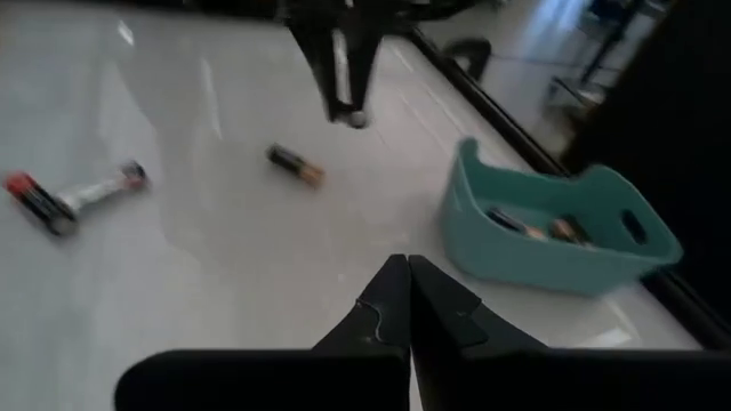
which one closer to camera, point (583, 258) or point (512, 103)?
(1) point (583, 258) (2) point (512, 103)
1
